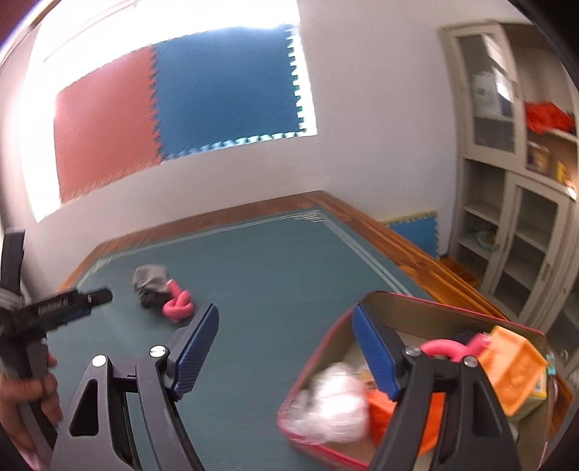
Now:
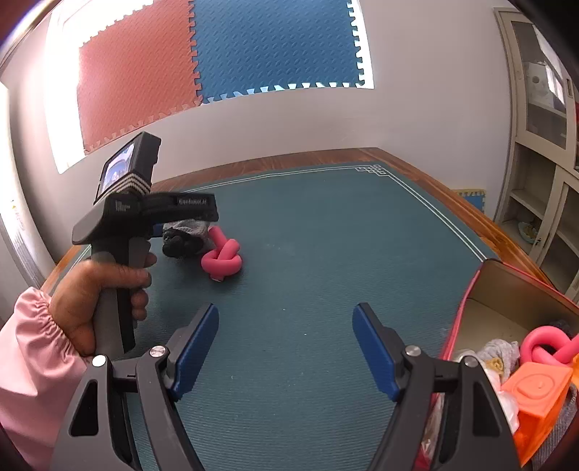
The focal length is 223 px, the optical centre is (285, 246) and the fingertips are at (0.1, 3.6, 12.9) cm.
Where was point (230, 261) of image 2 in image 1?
[184, 307]
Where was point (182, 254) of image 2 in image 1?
[148, 305]
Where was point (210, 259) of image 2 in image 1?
[169, 306]
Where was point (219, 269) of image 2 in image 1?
[176, 313]
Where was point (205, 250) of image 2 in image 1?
[166, 301]
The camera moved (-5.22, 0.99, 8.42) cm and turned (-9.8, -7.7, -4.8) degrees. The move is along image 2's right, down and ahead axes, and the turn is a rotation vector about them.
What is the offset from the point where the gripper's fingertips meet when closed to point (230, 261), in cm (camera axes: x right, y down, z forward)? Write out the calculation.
Match in image 1: (184, 307)
Lens distortion: too large to triangulate
Depth by eye: about 23.7 cm
Right of the camera: about -6.0 cm
Down from the camera: about 1.6 cm
Offset = (right, down, depth) - fingertips = (-6.0, 1.6, 23.7) - (0.1, 3.6, 12.9) = (-6.1, -2.0, 10.8) cm
Between the fingers? no
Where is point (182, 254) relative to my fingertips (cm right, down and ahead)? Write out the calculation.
Match in image 1: (148, 305)
Lens distortion: too large to triangulate
Depth by eye: about 24.5 cm
Right of the camera: about -12.2 cm
Down from the camera: about 1.0 cm
Offset = (right, down, depth) - fingertips = (-12.2, 1.0, 24.5) - (0.1, 3.6, 12.9) = (-12.3, -2.6, 11.6) cm
Between the fingers? no
